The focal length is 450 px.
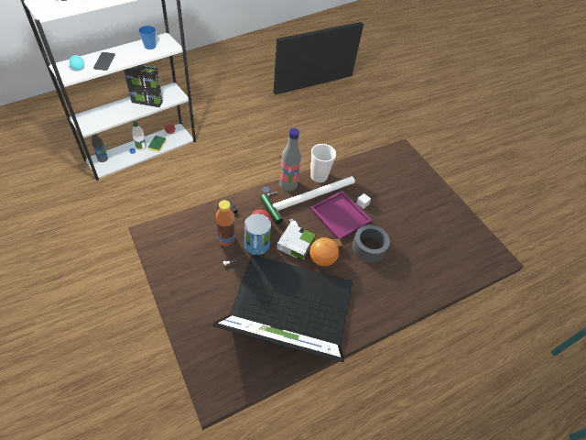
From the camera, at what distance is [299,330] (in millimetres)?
1168

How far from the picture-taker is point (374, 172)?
1.564m

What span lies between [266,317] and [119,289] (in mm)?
1249

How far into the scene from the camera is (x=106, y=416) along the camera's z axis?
5.942ft

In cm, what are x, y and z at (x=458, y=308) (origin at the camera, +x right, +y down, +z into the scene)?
(83.7, 44.7, 225.8)

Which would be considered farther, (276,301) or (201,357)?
(276,301)

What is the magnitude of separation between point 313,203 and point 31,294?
4.952 feet

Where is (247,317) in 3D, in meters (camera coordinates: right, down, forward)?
(-0.120, 0.257, 1.177)

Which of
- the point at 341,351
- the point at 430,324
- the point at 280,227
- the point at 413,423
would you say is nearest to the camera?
the point at 341,351

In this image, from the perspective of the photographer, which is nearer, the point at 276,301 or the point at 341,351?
the point at 341,351

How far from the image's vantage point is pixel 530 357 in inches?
83.87

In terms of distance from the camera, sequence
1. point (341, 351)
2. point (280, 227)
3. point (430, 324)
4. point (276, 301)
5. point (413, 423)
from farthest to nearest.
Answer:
point (430, 324) → point (413, 423) → point (280, 227) → point (276, 301) → point (341, 351)

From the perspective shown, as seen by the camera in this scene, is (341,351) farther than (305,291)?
No

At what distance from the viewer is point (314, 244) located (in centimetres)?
127.7

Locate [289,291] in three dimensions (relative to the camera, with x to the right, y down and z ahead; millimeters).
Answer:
(-9, 199, 1234)

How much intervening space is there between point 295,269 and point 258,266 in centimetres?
10.5

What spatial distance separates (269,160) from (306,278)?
1.617m

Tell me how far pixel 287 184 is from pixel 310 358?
1.866 feet

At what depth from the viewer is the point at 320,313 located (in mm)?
1201

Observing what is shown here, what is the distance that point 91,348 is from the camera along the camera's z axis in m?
1.973

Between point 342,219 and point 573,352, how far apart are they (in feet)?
5.099

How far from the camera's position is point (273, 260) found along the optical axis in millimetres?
1292

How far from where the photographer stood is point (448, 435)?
1.880 metres
